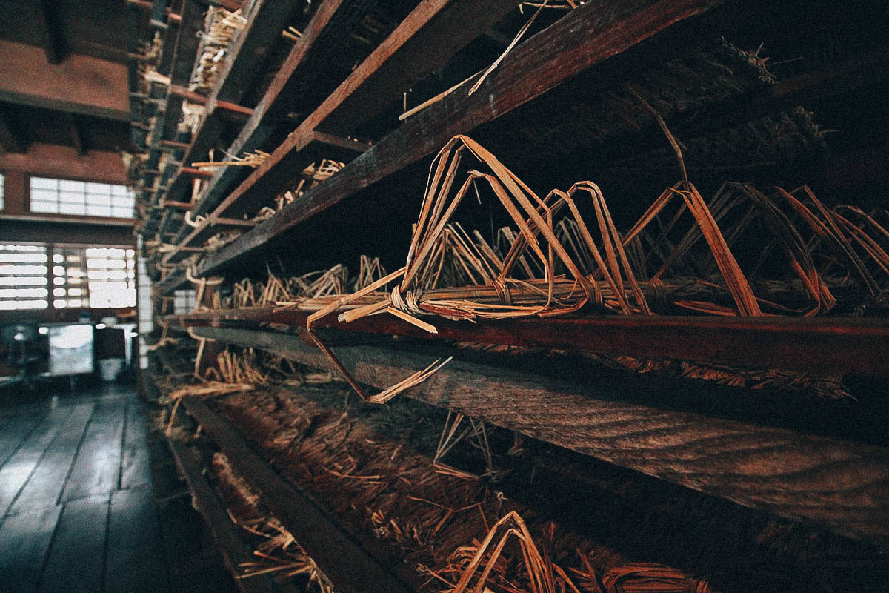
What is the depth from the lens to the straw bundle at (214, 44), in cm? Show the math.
Edge pixels: (227, 10), (205, 93)
Real span parallel to the image plane ≈ 33.7 cm
Apparent span = √((227 - 205)² + (93 - 10)²) = 86 px
Focal length ≈ 390 px
Distance = focal length · real span / apparent span = 390 · 33.7 / 86 = 152.8 cm
